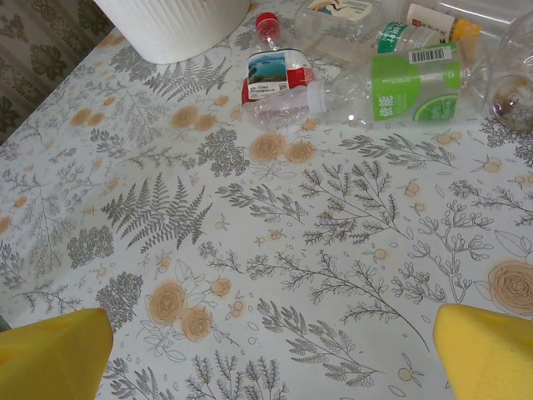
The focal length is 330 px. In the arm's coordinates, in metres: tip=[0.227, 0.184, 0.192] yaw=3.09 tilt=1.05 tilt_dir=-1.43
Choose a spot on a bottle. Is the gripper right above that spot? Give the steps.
Bottle: at (439, 82)
Going straight down, the gripper lands at: (349, 376)
Offset right in the picture: about 0.115 m
Offset up in the picture: about 0.211 m
Picture right, in the arm's axes = (cos(yaw), sin(yaw)) = (cos(3.09), sin(3.09)) = (-0.999, 0.052)
Picture up, in the arm's axes = (-sin(yaw), cos(yaw)) = (-0.052, -0.999)
Move = offset right * picture right + offset up * picture up = 0.115 * (-0.999, 0.052) + 0.211 * (-0.052, -0.999) = (-0.126, -0.205) m
Goal = tip + move = (0.227, 0.184) + (-0.126, -0.205) = (0.101, -0.021) m
Length of the move = sqrt((-0.126)^2 + (-0.205)^2) = 0.241 m
Lined up (within 0.02 m)? 0.241 >= 0.02, so no
